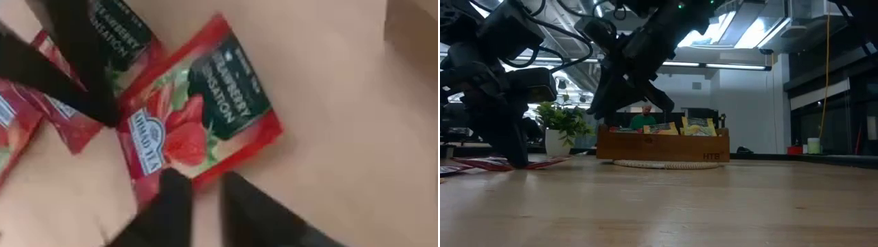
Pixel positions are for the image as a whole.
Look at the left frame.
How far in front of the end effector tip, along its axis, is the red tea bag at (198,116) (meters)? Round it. 0.08
